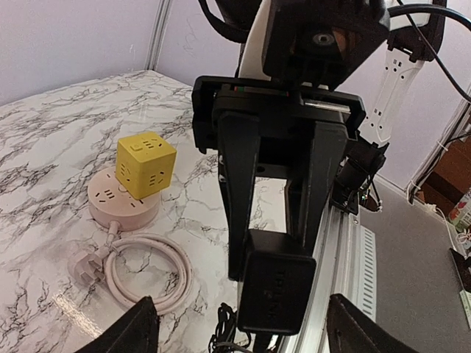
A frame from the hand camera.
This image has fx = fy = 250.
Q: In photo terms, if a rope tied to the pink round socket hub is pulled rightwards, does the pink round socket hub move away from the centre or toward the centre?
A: toward the centre
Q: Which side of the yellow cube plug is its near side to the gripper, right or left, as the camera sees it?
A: right
